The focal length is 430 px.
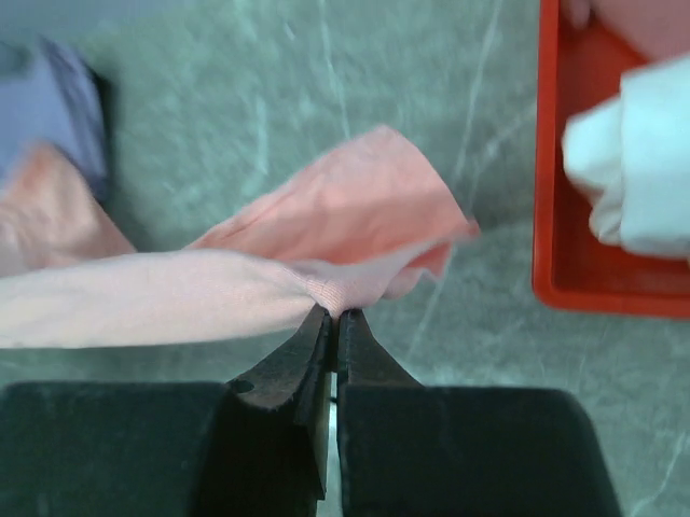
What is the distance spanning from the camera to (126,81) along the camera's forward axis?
0.614 meters

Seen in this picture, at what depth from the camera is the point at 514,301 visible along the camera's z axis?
0.395 m

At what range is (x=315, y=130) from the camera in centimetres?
49.1

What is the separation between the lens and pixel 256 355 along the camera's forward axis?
19.13 inches

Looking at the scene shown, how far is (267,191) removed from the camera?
0.505 meters

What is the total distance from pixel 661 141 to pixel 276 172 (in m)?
0.373

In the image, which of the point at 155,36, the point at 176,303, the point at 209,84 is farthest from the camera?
the point at 155,36

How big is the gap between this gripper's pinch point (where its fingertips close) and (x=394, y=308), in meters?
0.291

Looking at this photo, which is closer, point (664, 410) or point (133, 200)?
point (664, 410)

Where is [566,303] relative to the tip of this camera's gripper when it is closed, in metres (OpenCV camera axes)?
(0.161, 0.016, 0.160)

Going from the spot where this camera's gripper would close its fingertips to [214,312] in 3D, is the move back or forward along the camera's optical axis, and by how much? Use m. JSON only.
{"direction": "forward", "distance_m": 0.029}

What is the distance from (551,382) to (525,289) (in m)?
0.086

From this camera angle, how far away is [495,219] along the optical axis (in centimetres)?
40.9

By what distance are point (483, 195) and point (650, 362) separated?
0.666 ft

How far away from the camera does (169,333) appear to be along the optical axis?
19.1cm

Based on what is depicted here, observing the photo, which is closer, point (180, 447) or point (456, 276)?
point (180, 447)

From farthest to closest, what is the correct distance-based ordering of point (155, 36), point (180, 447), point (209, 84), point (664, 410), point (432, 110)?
point (155, 36) > point (209, 84) > point (432, 110) > point (664, 410) > point (180, 447)

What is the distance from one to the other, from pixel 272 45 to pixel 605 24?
367 millimetres

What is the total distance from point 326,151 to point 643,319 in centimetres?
35.1

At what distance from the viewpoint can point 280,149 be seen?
1.660 ft

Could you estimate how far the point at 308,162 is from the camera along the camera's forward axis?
1.605ft

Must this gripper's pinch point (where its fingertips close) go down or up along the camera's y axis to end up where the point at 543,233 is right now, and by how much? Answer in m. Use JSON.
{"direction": "up", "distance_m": 0.036}

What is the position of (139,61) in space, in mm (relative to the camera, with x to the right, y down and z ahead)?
(-311, -283, 609)

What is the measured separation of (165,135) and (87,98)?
121 millimetres

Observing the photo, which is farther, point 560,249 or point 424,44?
point 424,44

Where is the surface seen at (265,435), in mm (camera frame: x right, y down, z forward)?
(-10, 20, 48)

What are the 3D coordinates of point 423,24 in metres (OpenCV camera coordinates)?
(0.076, -0.254, 0.459)
